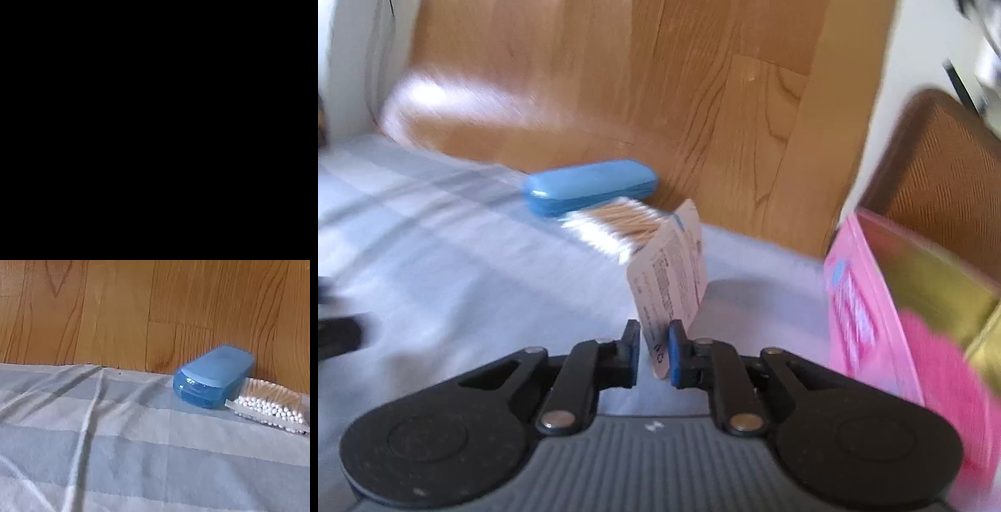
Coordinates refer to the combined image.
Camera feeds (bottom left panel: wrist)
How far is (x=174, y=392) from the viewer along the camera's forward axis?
1.060 ft

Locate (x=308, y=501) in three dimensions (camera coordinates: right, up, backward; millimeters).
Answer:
(104, -74, -197)

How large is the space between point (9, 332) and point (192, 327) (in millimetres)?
238

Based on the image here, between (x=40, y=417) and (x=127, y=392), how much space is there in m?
0.09

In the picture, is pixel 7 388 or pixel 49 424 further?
pixel 7 388

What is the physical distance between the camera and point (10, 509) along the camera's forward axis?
0.16 m

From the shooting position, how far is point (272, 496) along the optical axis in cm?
19.8

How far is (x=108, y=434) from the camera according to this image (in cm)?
24.5

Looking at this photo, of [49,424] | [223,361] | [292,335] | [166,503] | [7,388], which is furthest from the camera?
[292,335]

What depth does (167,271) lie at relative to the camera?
416 millimetres

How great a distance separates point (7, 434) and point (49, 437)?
1.31 inches

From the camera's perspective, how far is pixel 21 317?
0.41 metres

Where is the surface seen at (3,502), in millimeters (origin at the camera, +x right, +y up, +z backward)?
(-86, -63, -166)

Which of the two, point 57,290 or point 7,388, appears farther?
point 57,290

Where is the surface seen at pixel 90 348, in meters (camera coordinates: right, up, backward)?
(-0.081, 0.048, -0.417)

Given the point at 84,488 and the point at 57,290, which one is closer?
the point at 84,488

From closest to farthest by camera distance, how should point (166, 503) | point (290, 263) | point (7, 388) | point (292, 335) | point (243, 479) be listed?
point (166, 503), point (243, 479), point (7, 388), point (290, 263), point (292, 335)

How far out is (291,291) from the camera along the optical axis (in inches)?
16.50

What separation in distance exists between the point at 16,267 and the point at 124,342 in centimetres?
18.5

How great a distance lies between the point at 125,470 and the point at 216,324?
0.29 m

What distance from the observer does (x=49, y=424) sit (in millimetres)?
250

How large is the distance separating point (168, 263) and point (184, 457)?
27.9 centimetres

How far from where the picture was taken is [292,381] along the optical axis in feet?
1.48
